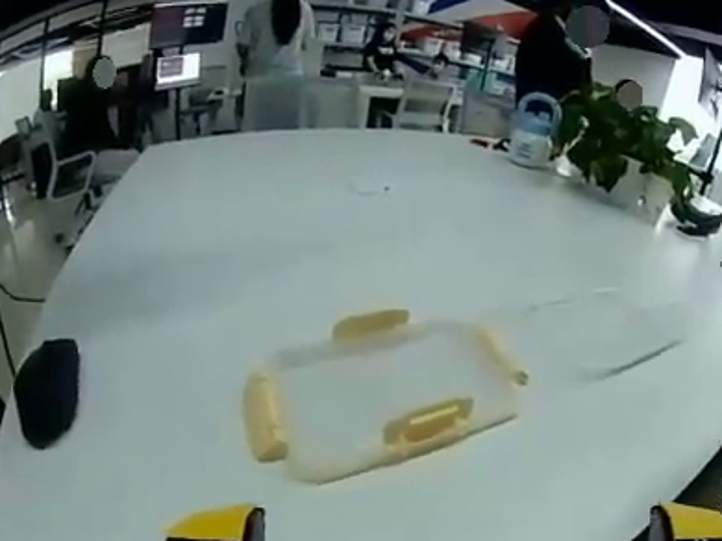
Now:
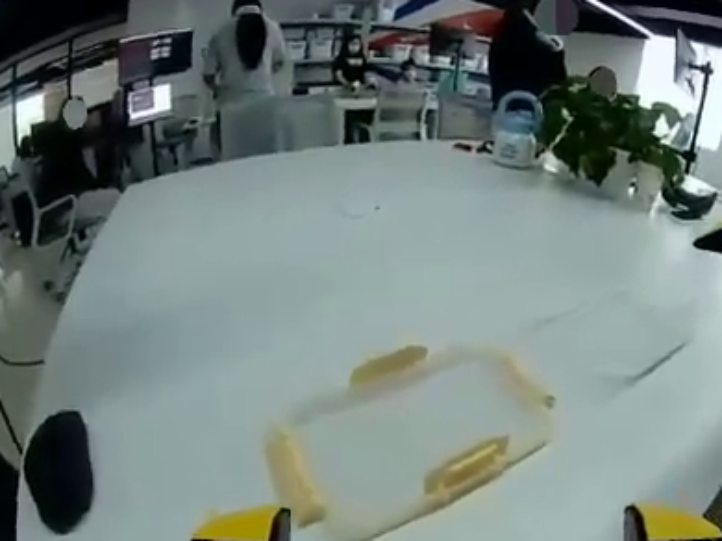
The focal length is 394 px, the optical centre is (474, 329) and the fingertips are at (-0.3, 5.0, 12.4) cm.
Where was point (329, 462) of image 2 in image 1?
[300, 406]
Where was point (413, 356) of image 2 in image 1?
[395, 319]
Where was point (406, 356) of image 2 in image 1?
[388, 318]
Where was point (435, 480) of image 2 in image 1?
[396, 432]
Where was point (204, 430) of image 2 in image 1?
[189, 368]
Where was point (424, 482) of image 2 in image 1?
[384, 432]
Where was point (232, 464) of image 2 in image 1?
[210, 401]
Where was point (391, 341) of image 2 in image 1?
[376, 304]
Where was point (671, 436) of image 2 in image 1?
[642, 430]
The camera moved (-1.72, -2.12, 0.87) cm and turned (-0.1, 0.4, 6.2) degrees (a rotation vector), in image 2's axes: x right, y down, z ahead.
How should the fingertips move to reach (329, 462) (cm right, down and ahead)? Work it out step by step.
Same point in image 1: (300, 406)
Lens distortion: too large to triangulate
Estimated depth ≈ 22.5 cm
Right of the camera ≈ -9.0 cm
Down from the camera ≈ 8.3 cm
From the fingertips = (right, down, depth) - fingertips = (-9.0, 8.3, 22.5) - (-0.3, 5.0, 12.4) = (-8.7, 3.3, 10.1) cm
Between the fingers? no
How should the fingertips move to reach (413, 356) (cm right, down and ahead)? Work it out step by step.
Same point in image 1: (395, 319)
Lens distortion: small
Without the rotation = (395, 319) rotated by (0.1, -0.4, -6.2) degrees = (391, 327)
Shift in y = 327 - 356 = -29 px
Pixels from centre = 327 - 329 = -2 px
Depth = (focal length × move down - pixels from centre × move ahead) / shift = (394 × (-2.12) - (-2) × 0.87) / (-29) = (-835.28 - (-1.74)) / (-29) = -833.54 / (-29) = 28.7 cm
Right of the camera = (x - centre x) × depth / focal length = (413 - 474) × 28.7 / 394 = -4.4 cm
Down from the camera = (y - centre y) × depth / focal length = (356 - 329) × 28.7 / 394 = 2.0 cm
From the fingertips = (right, down, depth) - fingertips = (-4.4, 2.0, 28.7) - (-0.3, 5.0, 12.4) = (-4.1, -3.0, 16.3) cm
Between the fingers? no
